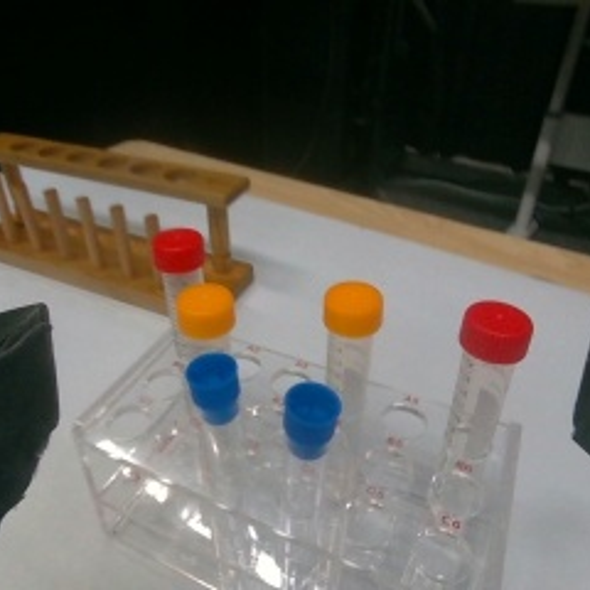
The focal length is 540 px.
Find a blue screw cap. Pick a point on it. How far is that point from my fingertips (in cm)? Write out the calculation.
Where the fingertips would meet: at (301, 335), depth ~ 11.2 cm
Blue screw cap: at (308, 416), depth ~ 14.8 cm
Ahead = object depth - fingertip depth = 14.8 - 11.2 = 3.6 cm
Right of the fingertips ~ 0.5 cm
Down from the fingertips ~ 2.5 cm
Distance = sqrt(ahead**2 + right**2 + down**2) = sqrt(3.6**2 + 0.5**2 + 2.5**2) = 4.4 cm
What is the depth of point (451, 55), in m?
1.988
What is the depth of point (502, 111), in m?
1.997
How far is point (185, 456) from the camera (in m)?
0.197
